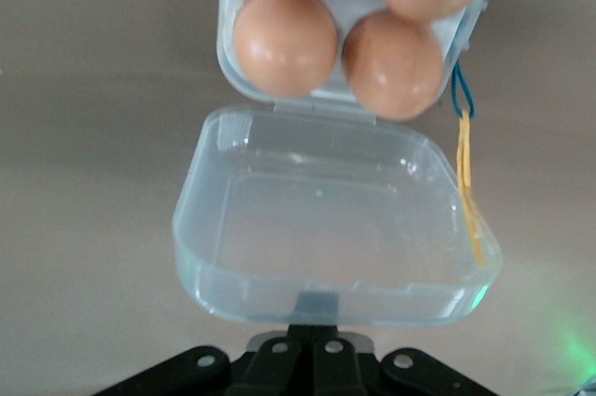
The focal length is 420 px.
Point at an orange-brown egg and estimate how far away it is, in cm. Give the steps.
Location: (392, 64)
Opposite edges: (374, 15), (414, 116)
Size in pixels = √((414 − 374)² + (116 − 15)²) = 109 px
True size ≈ 4.6 cm
Depth = focal length × true size / size in pixels = 420 × 4.6 / 109 = 17.7 cm
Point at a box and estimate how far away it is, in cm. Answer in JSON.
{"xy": [237, 14], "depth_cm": 16.5}
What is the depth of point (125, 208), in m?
0.269
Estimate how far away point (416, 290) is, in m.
0.135
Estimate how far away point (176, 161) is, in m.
0.249
